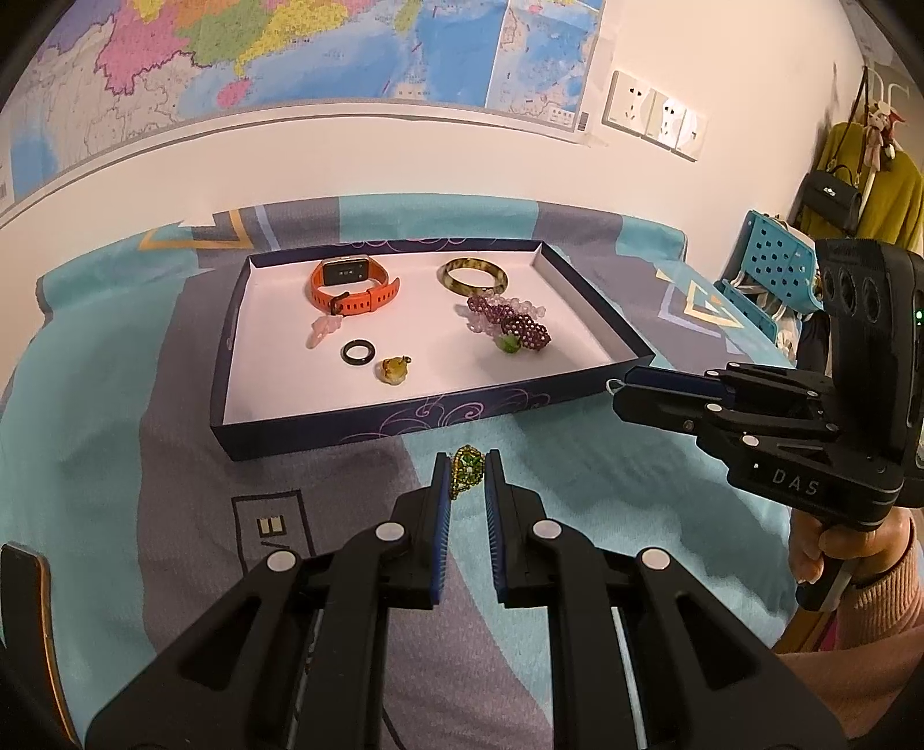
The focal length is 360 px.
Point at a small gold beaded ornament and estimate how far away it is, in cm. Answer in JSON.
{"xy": [466, 472], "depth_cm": 12.7}
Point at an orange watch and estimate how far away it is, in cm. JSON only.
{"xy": [345, 269], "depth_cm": 28.1}
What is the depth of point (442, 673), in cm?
11.1
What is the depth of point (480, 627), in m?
0.130
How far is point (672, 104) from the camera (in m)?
0.365
